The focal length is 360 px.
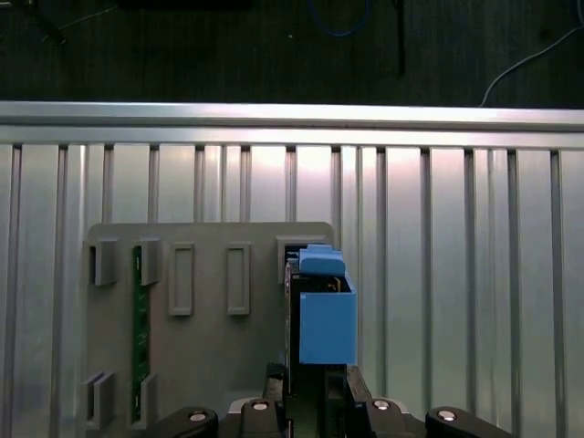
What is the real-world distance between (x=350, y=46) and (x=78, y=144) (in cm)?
106.4

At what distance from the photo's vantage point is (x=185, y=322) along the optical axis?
0.299m

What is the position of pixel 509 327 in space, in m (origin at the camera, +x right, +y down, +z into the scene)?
(0.193, 0.092, 0.318)

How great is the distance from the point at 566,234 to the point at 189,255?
1.092ft

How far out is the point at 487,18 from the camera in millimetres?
1197

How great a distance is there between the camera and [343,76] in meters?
1.162

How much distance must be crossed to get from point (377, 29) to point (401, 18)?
10.9 centimetres

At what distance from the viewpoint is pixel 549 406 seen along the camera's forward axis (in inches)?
12.38

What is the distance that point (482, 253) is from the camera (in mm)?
319

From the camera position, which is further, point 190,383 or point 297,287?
point 190,383

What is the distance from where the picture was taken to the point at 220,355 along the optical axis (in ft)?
0.980

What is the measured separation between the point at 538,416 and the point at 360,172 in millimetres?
265

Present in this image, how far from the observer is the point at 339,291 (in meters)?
0.137

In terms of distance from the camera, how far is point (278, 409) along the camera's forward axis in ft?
0.366

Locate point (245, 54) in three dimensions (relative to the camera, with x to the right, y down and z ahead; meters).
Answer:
(-0.149, -0.544, 1.153)

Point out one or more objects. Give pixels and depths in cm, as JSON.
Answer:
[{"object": "disk", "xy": [326, 318], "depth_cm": 12.3}, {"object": "green memory module", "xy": [140, 338], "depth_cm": 28.1}]

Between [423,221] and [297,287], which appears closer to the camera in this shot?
[297,287]

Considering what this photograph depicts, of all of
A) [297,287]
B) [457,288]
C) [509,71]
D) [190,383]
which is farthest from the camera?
[509,71]
